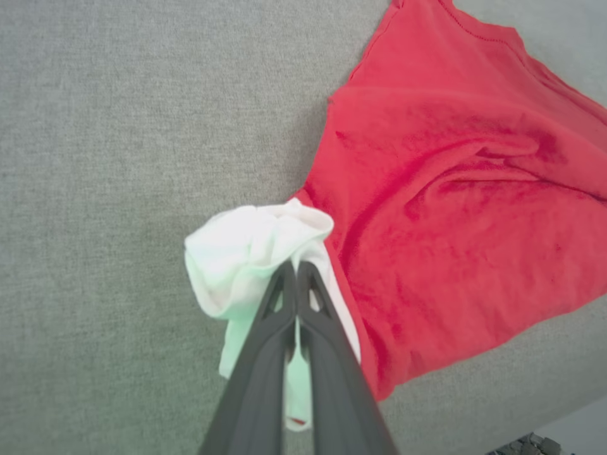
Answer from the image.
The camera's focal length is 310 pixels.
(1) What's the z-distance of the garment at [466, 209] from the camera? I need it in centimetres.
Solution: About 19.7 centimetres.
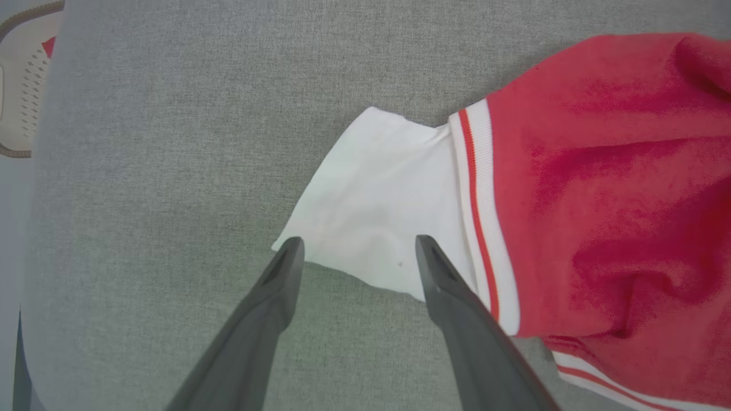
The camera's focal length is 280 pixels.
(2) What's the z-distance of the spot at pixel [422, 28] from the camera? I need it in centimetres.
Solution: About 16.4 centimetres.
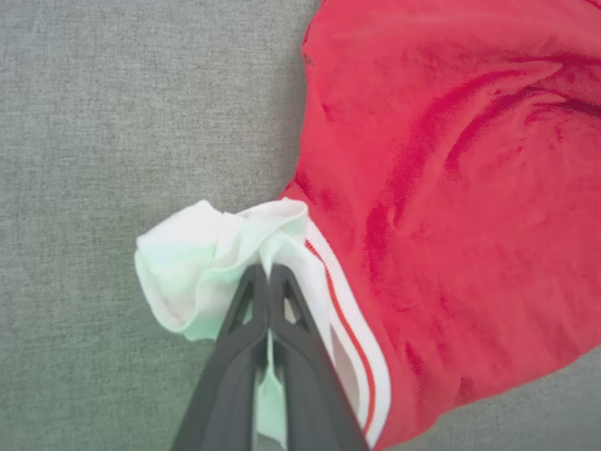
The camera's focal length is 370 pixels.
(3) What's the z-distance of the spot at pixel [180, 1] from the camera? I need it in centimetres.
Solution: About 15.9 centimetres.
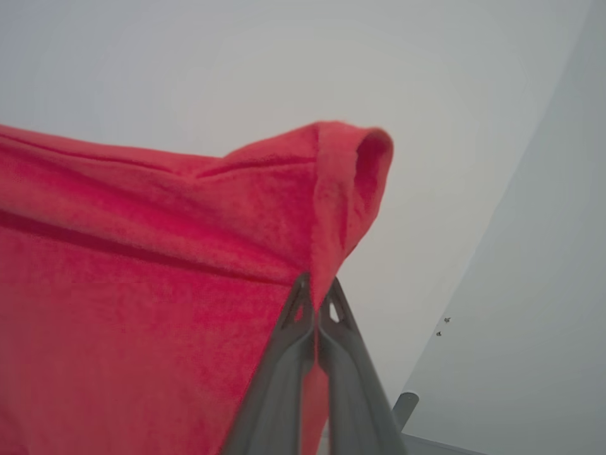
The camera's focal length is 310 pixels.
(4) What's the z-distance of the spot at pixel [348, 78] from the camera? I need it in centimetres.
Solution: About 36.4 centimetres.
